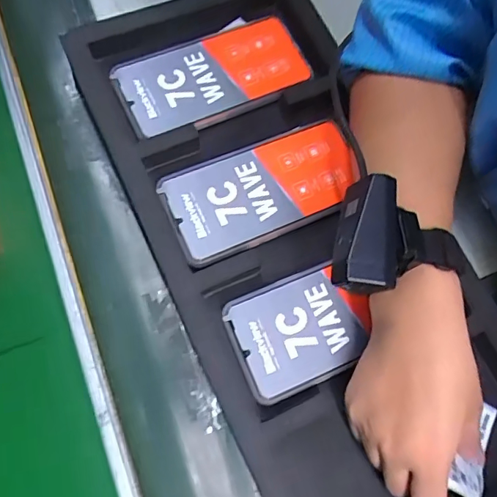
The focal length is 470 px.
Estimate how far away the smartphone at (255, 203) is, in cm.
37.5
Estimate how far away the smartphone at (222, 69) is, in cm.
39.7
